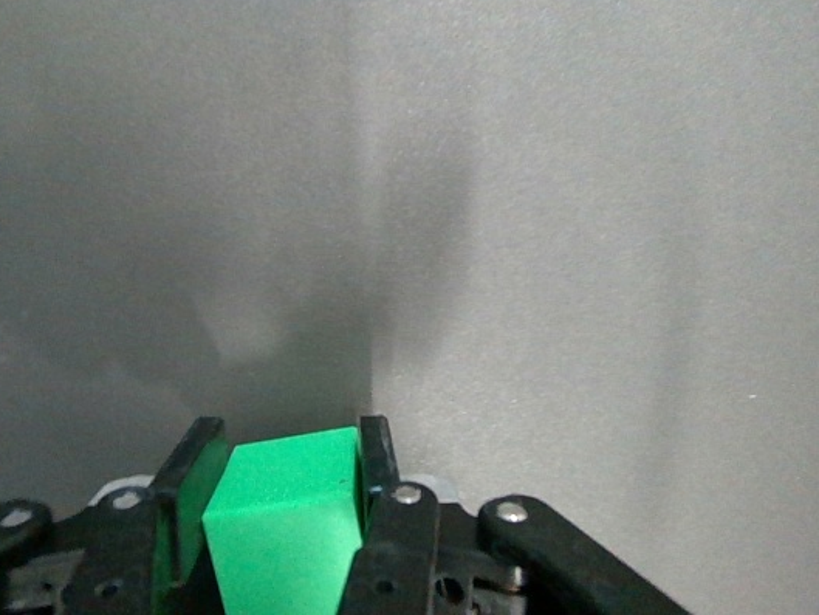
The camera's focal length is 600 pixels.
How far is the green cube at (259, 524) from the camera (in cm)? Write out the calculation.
Actual size ≈ 3.4 cm
Endpoints: (205, 527), (358, 520)
Size in the image = √((358 − 205)² + (527 − 520)²) = 153 px
Depth = focal length × actual size ÷ size in the image = 600 × 3.4 ÷ 153 = 13.3 cm
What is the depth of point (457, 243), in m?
0.17
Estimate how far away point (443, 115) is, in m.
0.16
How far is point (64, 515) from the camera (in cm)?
17.9
